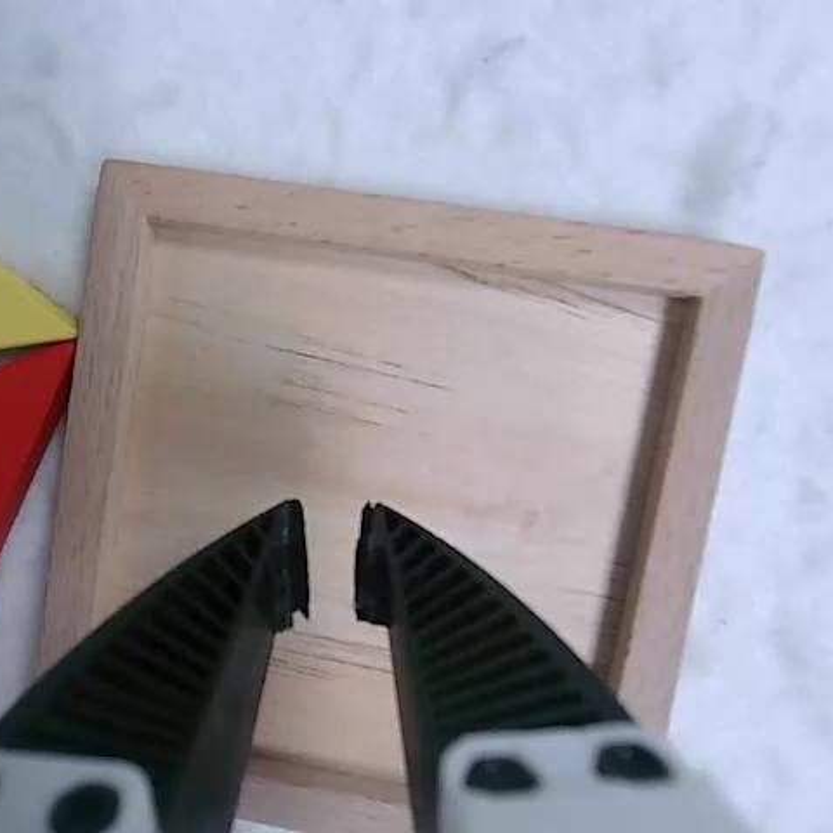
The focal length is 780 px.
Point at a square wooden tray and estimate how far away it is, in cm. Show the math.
Location: (511, 377)
Edges: (63, 475), (698, 560)
Size in the image = √((698 - 63)² + (560 - 475)²) = 641 px
Real size ≈ 12.4 cm
Distance from the camera = focal length × real size / size in the image = 780 × 12.4 / 641 = 15.1 cm
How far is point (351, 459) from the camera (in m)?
0.155
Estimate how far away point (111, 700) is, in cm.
8.8
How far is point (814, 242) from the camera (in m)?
0.146
